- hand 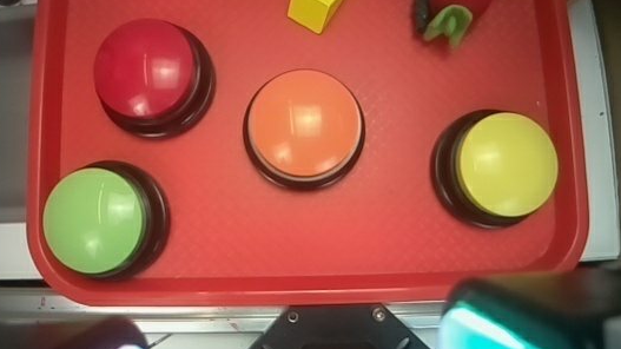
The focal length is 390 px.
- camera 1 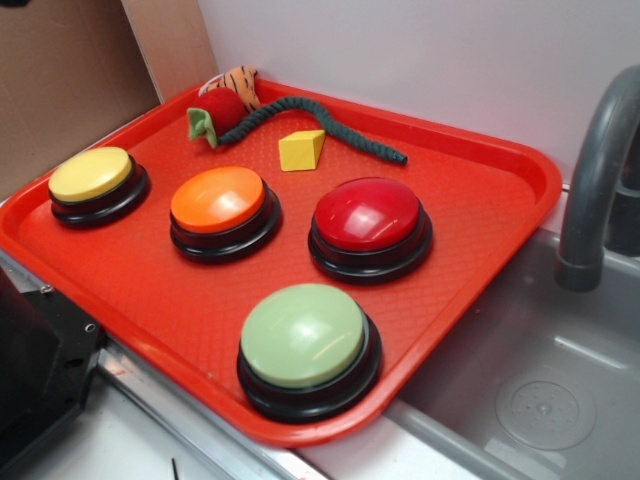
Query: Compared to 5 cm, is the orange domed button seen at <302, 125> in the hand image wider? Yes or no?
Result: yes
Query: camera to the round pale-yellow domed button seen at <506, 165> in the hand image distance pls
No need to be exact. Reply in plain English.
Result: Along the camera's viewing axis, the round pale-yellow domed button seen at <506, 165> in the hand image is 26 cm out.
